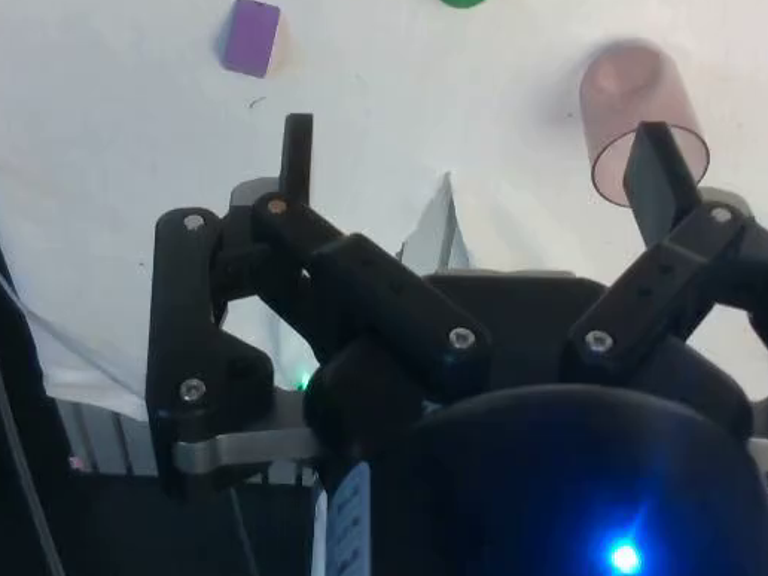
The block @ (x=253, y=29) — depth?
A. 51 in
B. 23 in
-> B
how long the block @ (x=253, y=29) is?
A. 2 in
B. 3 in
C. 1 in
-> A
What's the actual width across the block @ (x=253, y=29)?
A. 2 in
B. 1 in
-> B
